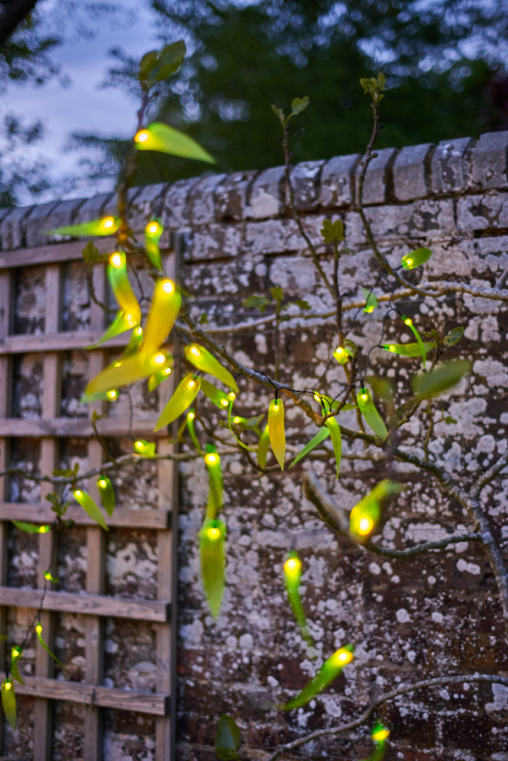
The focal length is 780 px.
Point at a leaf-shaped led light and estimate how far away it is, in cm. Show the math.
Position in the image: (213, 562)
Edges: (212, 518), (214, 618)
Apparent span = √((214 - 212)² + (618 - 518)²) = 100 px
Physical span ≈ 10.0 cm
Depth = focal length · physical span / apparent span = 780 · 10.0 / 100 = 78.0 cm
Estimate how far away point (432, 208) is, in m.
1.130
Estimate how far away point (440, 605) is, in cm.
109.1
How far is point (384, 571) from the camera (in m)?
1.122
